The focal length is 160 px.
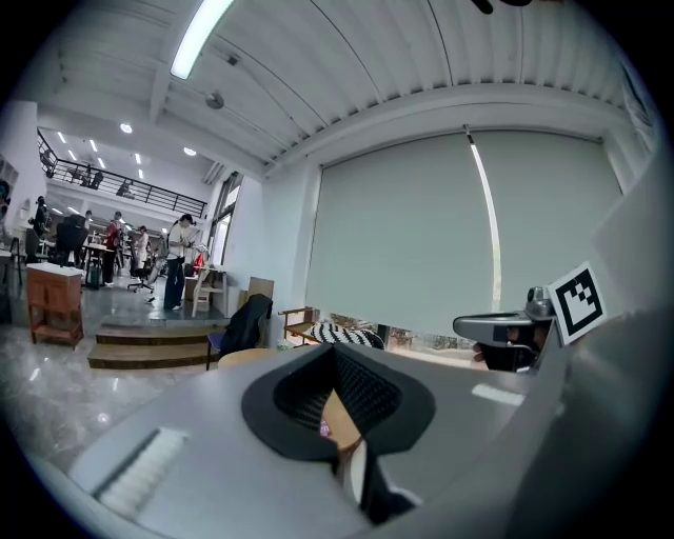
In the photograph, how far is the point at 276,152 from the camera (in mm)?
2026

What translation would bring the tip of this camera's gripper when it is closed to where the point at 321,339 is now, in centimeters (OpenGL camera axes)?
(-8.1, -39.6, -81.6)

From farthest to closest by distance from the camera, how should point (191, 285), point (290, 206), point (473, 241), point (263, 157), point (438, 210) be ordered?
point (191, 285) > point (263, 157) > point (290, 206) > point (438, 210) > point (473, 241)

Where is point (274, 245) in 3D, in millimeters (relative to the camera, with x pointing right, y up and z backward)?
(-745, 268, -1916)

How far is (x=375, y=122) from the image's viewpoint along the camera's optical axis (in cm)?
125.8

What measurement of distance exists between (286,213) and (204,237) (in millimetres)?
5243

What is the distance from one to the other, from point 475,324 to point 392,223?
1291 mm

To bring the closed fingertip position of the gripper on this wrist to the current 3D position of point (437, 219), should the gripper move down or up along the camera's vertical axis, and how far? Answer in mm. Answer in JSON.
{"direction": "up", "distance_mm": 430}

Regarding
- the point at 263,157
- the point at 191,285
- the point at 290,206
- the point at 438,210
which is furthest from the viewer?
the point at 191,285

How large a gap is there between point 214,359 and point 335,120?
3.057 meters

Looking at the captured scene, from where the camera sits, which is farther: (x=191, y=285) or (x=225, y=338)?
(x=191, y=285)

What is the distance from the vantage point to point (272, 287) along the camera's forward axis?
181.8 cm

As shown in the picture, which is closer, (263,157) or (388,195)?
(388,195)

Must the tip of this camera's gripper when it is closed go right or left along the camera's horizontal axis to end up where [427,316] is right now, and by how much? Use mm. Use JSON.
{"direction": "right", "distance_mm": 689}

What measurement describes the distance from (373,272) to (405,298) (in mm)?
354

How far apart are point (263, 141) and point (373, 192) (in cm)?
175.7

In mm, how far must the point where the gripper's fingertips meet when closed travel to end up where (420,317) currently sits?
1212

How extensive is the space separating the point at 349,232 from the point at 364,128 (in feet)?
3.813

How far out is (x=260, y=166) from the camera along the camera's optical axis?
224.4cm

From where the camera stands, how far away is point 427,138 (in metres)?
1.171

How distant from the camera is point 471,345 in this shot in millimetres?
1009

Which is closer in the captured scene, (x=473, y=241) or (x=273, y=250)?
(x=473, y=241)

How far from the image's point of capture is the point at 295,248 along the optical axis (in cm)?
167.1

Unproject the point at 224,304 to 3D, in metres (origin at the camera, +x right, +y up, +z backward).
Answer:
(-1.665, -0.580, -2.119)

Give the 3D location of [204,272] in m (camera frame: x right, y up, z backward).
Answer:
(-1.811, -0.072, -1.872)

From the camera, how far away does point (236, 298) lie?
2.200m

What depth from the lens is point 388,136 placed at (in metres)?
1.344
